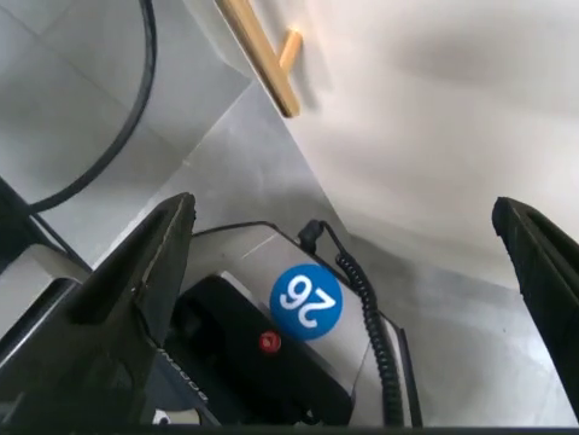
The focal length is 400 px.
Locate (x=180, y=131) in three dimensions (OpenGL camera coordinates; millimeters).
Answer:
(-237, 190, -881)

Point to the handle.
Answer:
(259, 54)

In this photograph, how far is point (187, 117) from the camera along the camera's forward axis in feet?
2.854

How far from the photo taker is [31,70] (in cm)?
60.3

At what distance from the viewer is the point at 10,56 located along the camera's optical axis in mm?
573

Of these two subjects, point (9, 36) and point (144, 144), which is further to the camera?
point (144, 144)

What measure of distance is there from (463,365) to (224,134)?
688 millimetres

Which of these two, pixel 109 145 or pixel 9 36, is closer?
pixel 9 36

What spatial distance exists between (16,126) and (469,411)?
0.866 metres

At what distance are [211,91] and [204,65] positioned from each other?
67 millimetres

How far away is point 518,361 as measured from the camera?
63.8 cm

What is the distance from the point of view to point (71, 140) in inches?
28.31

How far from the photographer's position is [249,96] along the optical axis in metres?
0.932

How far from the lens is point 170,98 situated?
809 millimetres

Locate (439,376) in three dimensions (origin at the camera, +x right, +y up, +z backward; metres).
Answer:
(0.263, -0.278, -0.669)

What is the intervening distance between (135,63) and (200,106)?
18.5 centimetres

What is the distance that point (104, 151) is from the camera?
0.781 metres
